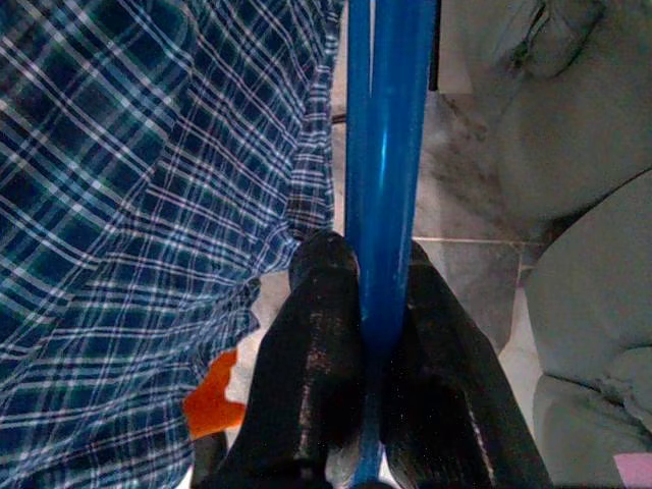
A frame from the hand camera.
what is distance of the spot at [451, 128] to the camera
Measure in metres.

Roughly 0.793 m from the viewpoint.

what is distance of the spot at [627, 403] to the camera
Measure in metres.

Roughly 0.388 m from the viewpoint.

what is distance of the spot at [335, 331] to the camera
Measure in metres.

Roughly 0.062 m from the viewpoint.

what is distance of the spot at [406, 437] to the camera
Measure in metres.

Roughly 0.062 m from the viewpoint.

what is distance of the spot at [579, 377] to the camera
Measure in metres.

Roughly 0.507 m from the viewpoint.

what is distance of the spot at [275, 327] to the camera
Measure in metres.

Roughly 0.064 m from the viewpoint.

I want to know how far the spot at [605, 133] is from the camera. Measure in metres.

0.426 m.

